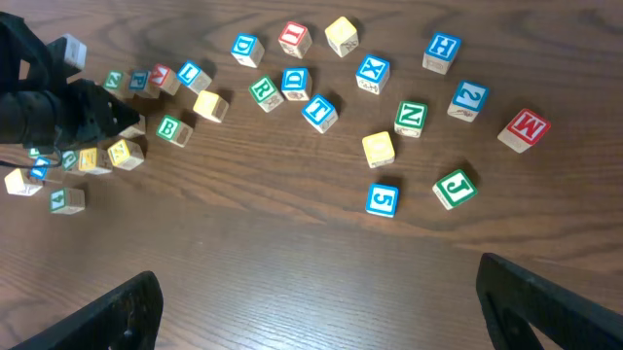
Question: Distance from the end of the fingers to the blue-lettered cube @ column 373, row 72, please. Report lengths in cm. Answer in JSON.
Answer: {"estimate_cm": 32.4}

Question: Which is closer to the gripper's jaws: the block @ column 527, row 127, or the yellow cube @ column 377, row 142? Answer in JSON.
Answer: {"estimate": "yellow cube"}

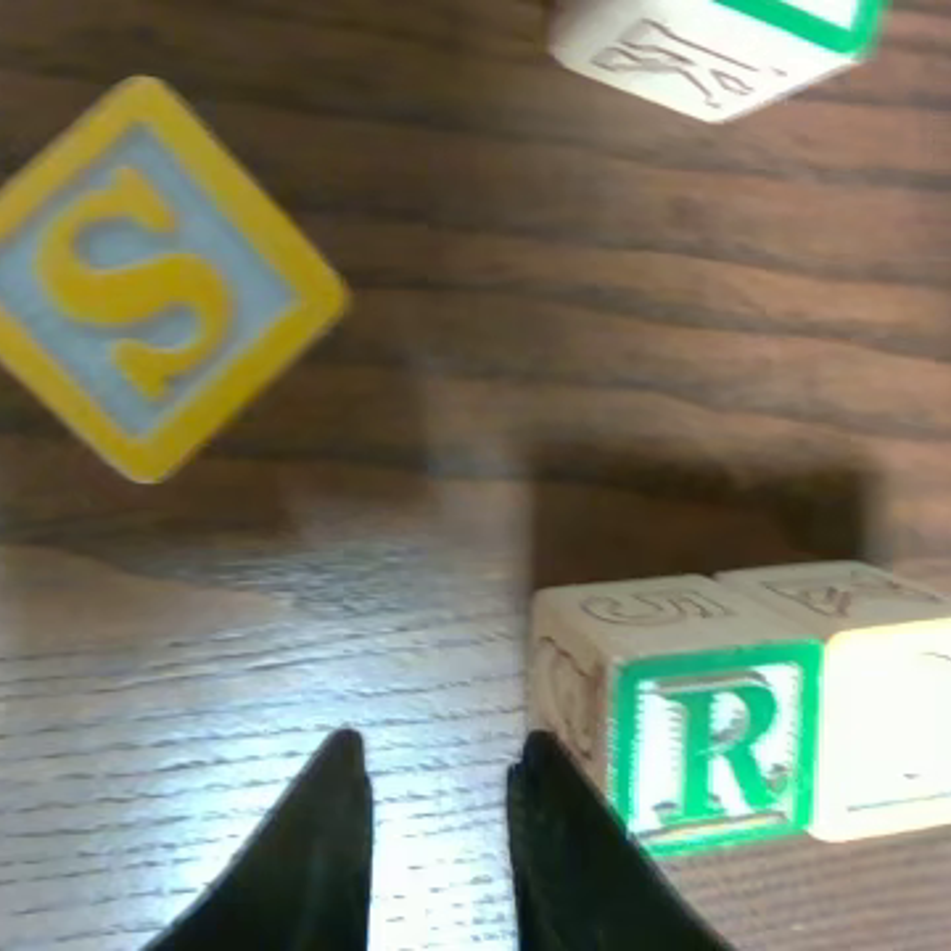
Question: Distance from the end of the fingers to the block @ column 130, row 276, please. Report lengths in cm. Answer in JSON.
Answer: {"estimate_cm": 6.2}

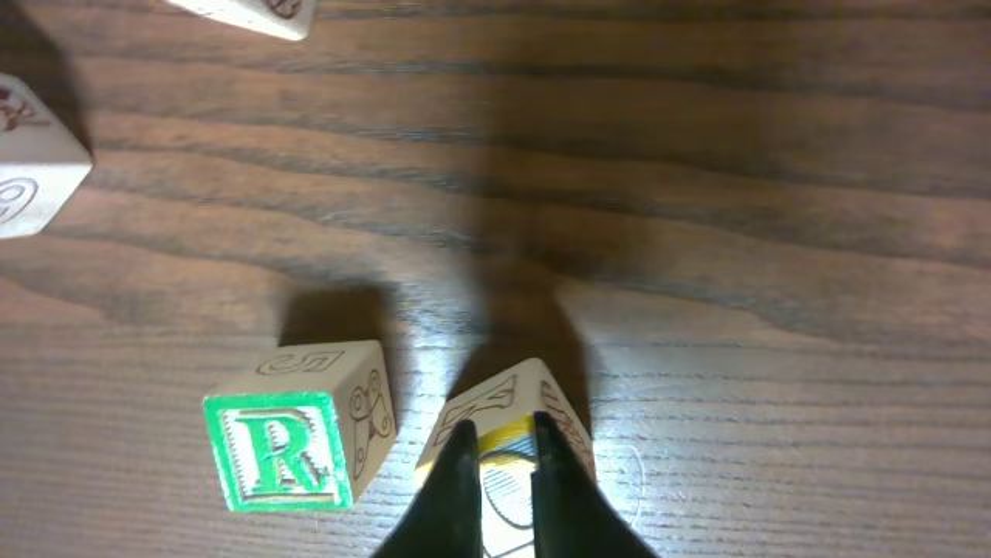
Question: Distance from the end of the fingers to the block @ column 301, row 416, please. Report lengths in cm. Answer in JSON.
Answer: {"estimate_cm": 4.0}

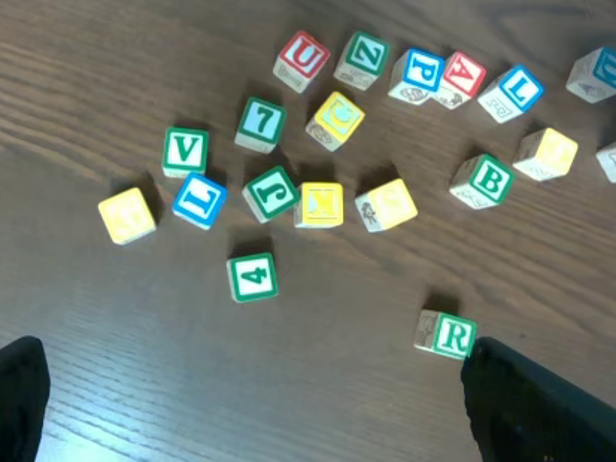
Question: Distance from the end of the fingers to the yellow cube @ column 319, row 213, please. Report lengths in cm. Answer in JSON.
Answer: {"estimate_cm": 26.0}

